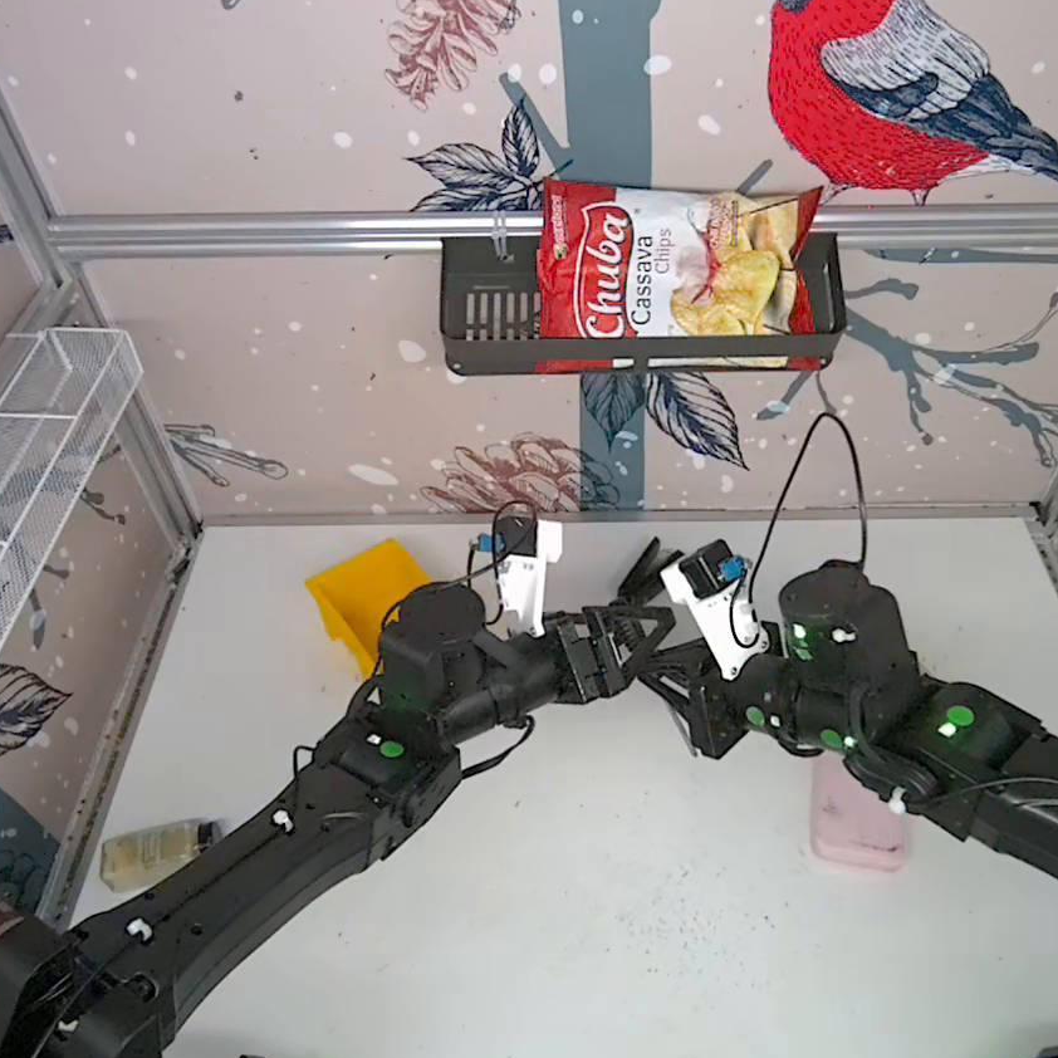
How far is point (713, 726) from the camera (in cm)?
64.8
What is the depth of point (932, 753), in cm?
52.7
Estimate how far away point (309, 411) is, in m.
1.144
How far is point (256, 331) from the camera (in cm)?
106.4
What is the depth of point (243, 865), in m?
0.501
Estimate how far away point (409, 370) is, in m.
1.106
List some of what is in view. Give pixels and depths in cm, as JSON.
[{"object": "red cassava chips bag", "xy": [631, 277], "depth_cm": 89.7}]
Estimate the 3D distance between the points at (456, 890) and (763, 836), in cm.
31.7
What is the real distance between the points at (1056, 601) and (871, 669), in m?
0.742
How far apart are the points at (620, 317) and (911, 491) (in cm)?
56.7
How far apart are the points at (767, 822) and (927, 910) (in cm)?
17.1
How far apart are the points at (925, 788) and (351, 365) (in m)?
0.827
